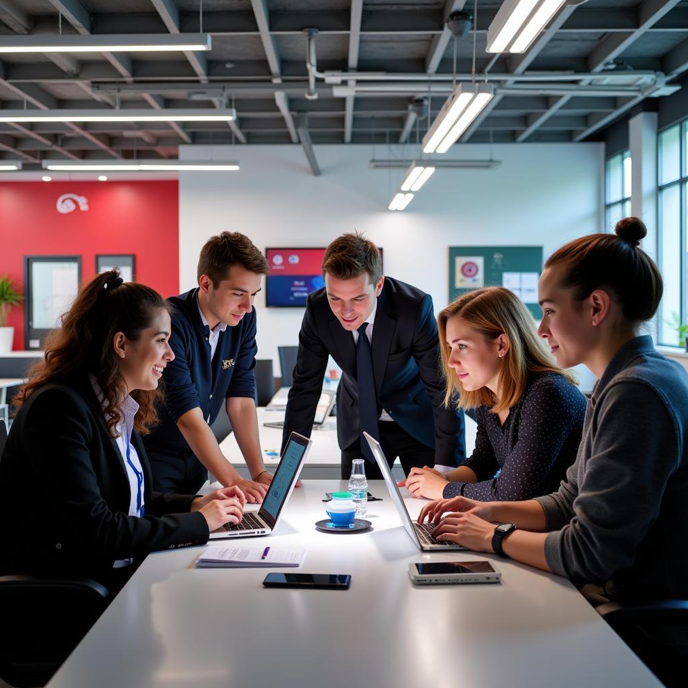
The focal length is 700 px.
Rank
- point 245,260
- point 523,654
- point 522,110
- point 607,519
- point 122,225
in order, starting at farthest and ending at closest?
point 122,225
point 522,110
point 245,260
point 607,519
point 523,654

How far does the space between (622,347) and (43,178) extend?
33.0ft

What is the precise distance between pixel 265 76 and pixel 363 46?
3.16 feet

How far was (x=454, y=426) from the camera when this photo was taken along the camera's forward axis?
258 centimetres

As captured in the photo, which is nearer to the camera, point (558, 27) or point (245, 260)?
point (245, 260)

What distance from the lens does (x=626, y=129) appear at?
7.88 metres

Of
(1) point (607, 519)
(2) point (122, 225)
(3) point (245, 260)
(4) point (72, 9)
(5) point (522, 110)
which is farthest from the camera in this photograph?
(2) point (122, 225)

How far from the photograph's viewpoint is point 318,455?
3.30 meters

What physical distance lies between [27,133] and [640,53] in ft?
21.6

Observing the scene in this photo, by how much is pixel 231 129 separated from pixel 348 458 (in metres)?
6.14

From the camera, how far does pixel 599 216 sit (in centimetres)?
857

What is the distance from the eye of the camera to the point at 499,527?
1649 mm

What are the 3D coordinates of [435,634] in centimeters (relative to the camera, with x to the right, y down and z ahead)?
(16, 52, 124)

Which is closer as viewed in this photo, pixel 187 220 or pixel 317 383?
pixel 317 383

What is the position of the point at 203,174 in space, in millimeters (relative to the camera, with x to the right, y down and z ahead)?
(-1740, -2100, 8633)

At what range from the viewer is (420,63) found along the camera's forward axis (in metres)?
6.22

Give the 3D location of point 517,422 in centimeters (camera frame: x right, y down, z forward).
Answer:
(50, 23, 202)

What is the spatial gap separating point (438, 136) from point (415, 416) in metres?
2.54

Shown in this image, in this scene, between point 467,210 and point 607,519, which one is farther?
point 467,210

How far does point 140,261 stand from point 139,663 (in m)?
9.41

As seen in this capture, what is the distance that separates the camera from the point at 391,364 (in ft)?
9.08

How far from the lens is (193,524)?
1759mm

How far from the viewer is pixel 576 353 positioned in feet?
5.25
